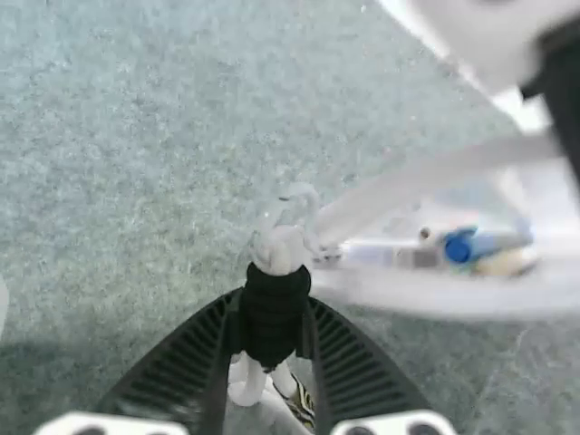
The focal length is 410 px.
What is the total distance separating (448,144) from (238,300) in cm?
31.9

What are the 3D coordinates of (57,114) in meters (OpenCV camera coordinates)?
(-0.157, -0.067, 0.268)

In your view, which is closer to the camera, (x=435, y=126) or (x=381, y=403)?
(x=381, y=403)

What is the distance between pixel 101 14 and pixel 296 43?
0.576 feet

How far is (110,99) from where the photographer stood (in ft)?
0.936

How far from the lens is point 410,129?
38.2 centimetres

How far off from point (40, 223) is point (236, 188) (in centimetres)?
11.4

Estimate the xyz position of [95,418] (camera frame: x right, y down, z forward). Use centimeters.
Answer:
(-3.6, 3.5, 7.2)

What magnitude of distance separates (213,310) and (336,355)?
1.51 inches

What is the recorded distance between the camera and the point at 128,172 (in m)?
0.255

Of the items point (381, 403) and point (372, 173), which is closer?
point (381, 403)

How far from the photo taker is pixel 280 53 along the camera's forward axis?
38.7 centimetres

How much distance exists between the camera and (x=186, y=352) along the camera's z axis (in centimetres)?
9.7

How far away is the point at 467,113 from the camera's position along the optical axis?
42.5cm

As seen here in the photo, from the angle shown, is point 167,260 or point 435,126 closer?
point 167,260

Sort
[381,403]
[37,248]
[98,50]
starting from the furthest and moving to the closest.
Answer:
[98,50], [37,248], [381,403]

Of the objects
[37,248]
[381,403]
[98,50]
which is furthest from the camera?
[98,50]

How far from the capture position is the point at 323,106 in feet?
1.185

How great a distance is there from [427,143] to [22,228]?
0.318m

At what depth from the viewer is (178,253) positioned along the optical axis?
237mm

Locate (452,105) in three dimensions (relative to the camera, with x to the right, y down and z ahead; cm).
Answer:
(16.1, -11.7, 42.6)

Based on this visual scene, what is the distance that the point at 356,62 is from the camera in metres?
0.424

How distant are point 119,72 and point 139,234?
14.0cm
